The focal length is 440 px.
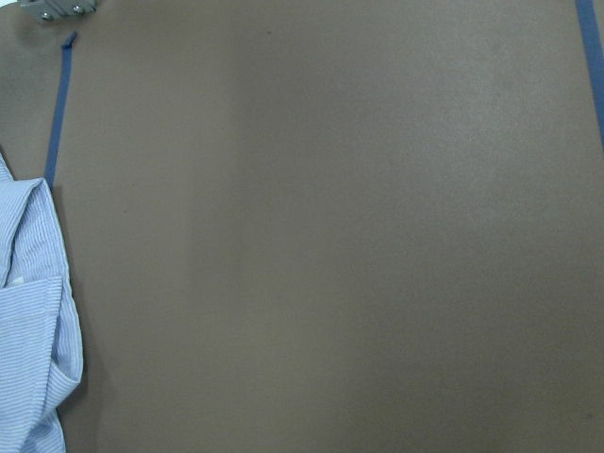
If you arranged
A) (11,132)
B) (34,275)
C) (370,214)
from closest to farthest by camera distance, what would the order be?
1. (370,214)
2. (34,275)
3. (11,132)

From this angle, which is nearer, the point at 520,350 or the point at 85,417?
the point at 520,350

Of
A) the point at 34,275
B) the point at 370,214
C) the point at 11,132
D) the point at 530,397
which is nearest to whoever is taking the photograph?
the point at 530,397

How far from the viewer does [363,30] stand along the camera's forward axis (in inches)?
12.50

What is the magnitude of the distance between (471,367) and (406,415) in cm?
4.6

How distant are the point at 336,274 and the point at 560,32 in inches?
8.40

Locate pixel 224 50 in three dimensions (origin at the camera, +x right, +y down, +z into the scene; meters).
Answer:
(-0.062, -0.138, 0.344)

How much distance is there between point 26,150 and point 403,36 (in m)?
0.318

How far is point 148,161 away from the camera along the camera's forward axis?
335mm

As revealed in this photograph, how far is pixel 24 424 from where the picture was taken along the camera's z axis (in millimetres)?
297

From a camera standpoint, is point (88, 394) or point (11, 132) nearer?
point (88, 394)

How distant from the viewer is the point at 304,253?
286 millimetres

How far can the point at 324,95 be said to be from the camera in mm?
312

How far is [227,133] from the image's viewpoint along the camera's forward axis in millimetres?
324

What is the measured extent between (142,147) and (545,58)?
0.953ft

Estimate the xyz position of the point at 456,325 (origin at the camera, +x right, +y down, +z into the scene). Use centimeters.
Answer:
(8.9, 5.8, 25.3)

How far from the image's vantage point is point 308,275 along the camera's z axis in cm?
28.2

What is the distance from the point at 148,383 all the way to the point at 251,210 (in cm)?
13.3

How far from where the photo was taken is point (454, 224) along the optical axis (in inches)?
10.53

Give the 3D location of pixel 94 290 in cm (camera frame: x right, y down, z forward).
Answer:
(-15.1, 4.7, 31.7)

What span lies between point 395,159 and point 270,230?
9.6cm

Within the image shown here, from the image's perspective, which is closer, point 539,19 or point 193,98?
point 539,19

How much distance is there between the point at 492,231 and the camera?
26.1 centimetres
